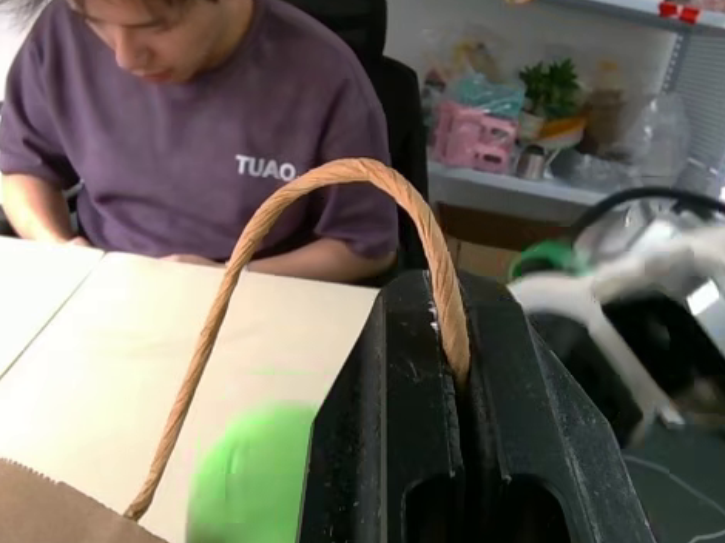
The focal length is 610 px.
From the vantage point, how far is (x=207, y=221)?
0.811 meters

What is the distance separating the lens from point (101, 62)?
758mm

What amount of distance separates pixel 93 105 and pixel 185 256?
0.228 metres

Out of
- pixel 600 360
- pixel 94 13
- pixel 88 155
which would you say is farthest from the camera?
pixel 88 155

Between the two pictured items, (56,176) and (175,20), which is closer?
(175,20)

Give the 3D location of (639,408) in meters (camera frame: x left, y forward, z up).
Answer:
(-0.083, 0.182, -0.041)

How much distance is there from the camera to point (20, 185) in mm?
873

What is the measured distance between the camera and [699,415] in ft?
0.584

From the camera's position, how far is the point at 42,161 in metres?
0.863

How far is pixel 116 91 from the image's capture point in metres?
0.764

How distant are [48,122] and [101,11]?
11.65 inches

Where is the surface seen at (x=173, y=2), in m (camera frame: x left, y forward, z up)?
(0.185, 0.589, 0.265)

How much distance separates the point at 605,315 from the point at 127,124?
28.63 inches

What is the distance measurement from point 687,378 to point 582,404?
0.130 meters

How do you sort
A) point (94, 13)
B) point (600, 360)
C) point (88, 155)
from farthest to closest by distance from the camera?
point (88, 155), point (94, 13), point (600, 360)

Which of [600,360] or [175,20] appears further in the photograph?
[175,20]

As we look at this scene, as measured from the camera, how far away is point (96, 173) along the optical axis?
811 millimetres

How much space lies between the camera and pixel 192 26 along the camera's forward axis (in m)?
0.642

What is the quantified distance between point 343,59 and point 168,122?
23.7cm

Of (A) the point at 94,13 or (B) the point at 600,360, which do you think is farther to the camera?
(A) the point at 94,13

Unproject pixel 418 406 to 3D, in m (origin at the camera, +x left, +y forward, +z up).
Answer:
(-0.006, 0.063, -0.014)

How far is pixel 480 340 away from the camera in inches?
2.79
